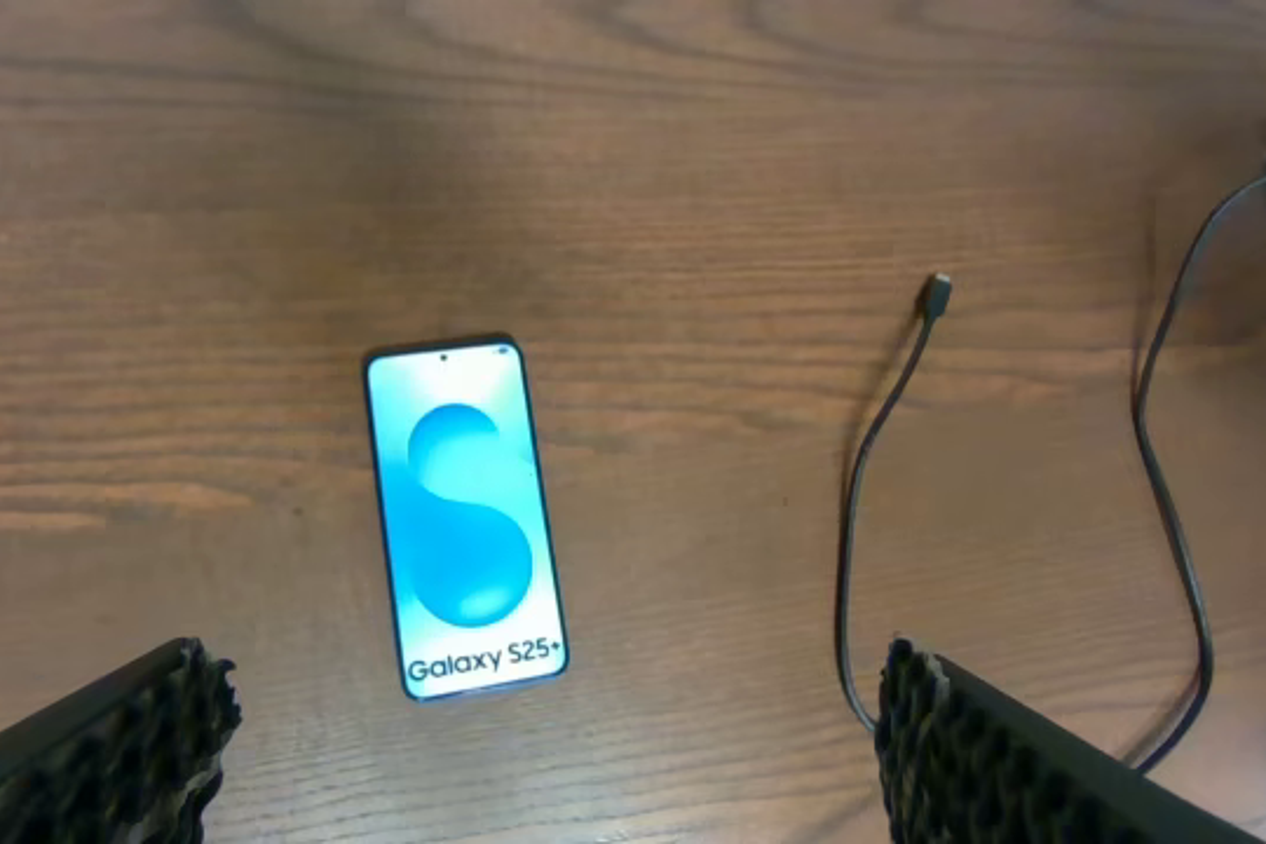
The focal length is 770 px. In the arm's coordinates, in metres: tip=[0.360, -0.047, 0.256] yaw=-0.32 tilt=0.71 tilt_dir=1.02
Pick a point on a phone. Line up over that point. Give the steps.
Phone: pixel (474, 587)
Going straight down, the gripper lands at: (448, 627)
Gap right in the image ≈ 0.011 m
Gap up in the image ≈ 0.017 m
Image right, in the arm's axes = (cos(yaw), sin(yaw)) = (cos(-0.32), sin(-0.32)) = (0.949, -0.315)
Image up, in the arm's axes = (-sin(yaw), cos(yaw)) = (0.315, 0.949)
Move = gap right · image right + gap up · image up = 0.011 · (0.949, -0.315) + 0.017 · (0.315, 0.949) = (0.016, 0.013) m
Target = tip + move = (0.360, -0.047) + (0.016, 0.013) = (0.376, -0.034) m
Length of the move = √(0.016² + 0.013²) = 0.021 m
Lined up before moving (within 0.02 m)? 0.021 ≥ 0.02, so no
